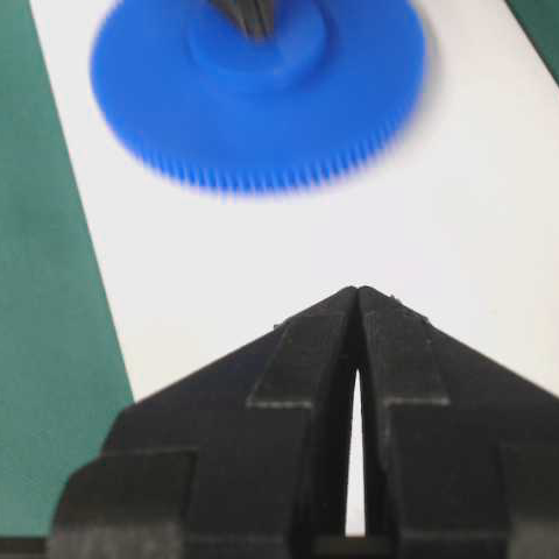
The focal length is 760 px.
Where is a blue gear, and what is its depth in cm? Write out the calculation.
Pixel: (225, 111)
Edge pixels: (96, 96), (418, 96)
Size in pixels = 418 - 96 = 322 px
Real size ≈ 14.7 cm
Distance = focal length × real size / size in pixels = 760 × 14.7 / 322 = 34.7 cm
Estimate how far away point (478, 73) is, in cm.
36.4
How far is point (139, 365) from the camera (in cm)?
30.2
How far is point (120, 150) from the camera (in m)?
0.350
